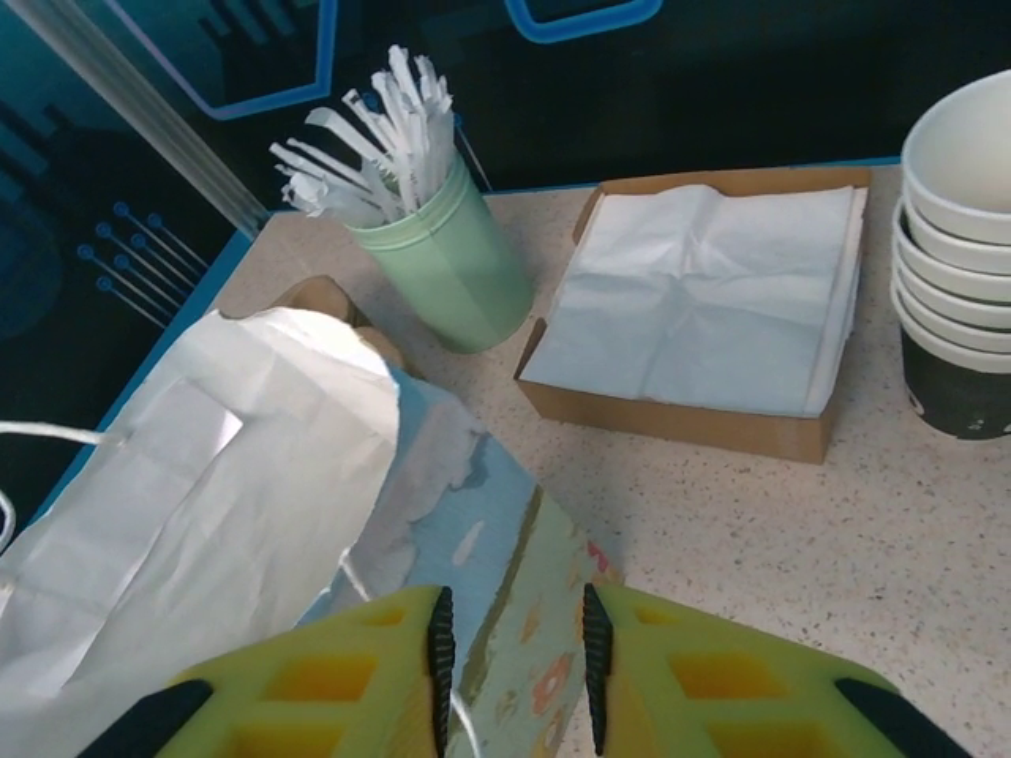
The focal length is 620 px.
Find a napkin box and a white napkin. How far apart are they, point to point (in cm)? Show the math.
Napkin box: pixel (787, 438), depth ≈ 37.0 cm
White napkin: pixel (692, 300), depth ≈ 44.1 cm
Offset in the image plane ≈ 9.9 cm
Depth offset = 44.1 - 37.0 = 7.1 cm
Straight-line distance = √(offset in the image plane² + depth offset²) = √(9.9² + 7.1²) = 12.2 cm
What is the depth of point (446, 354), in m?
0.58
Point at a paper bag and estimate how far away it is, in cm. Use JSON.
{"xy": [195, 537], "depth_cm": 28.8}
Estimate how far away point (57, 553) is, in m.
0.24
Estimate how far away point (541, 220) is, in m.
0.63
